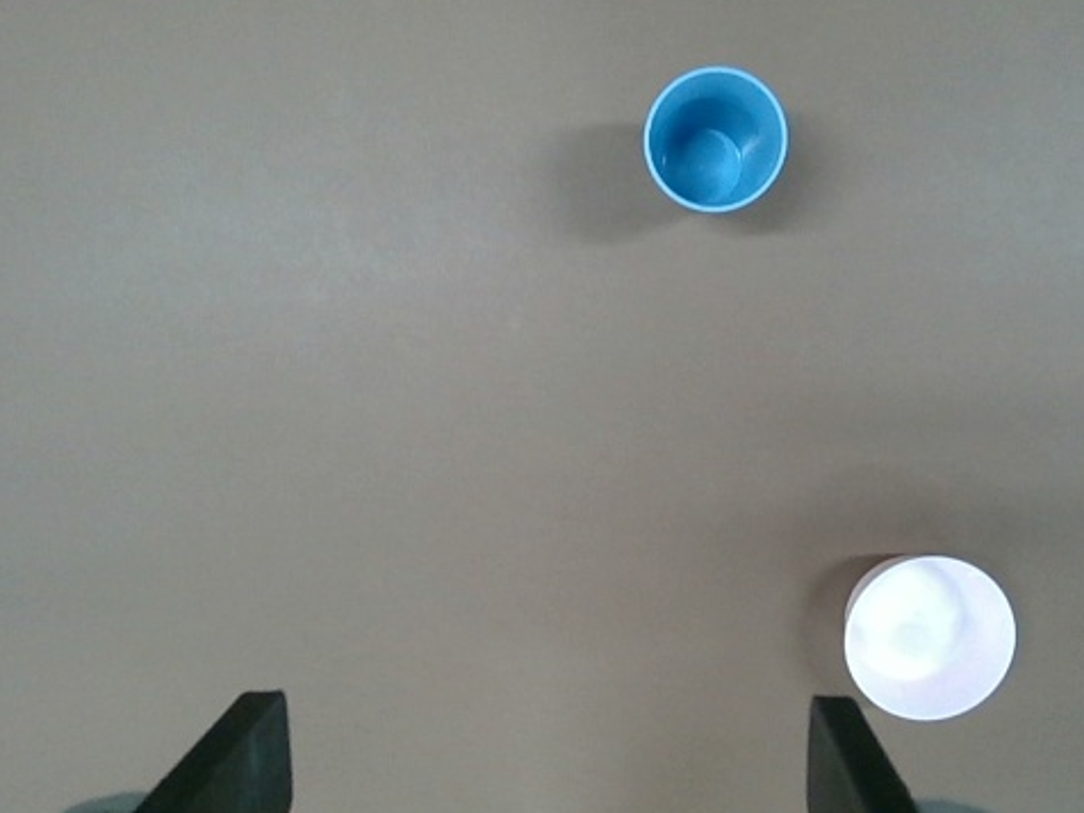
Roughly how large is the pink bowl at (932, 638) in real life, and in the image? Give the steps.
Actual size ≈ 12.0 cm
Opposite edges: (843, 638), (1016, 638)
Size in pixels = 1016 - 843 = 173 px
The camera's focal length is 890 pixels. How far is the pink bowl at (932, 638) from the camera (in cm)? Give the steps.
Depth = focal length · actual size / size in pixels = 890 · 12.0 / 173 = 61.7 cm
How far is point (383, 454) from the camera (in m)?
0.637
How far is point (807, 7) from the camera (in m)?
0.596
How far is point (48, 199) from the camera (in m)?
0.619
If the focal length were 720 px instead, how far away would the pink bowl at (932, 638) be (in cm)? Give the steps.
Depth = focal length · actual size / size in pixels = 720 · 12.0 / 173 = 49.9 cm
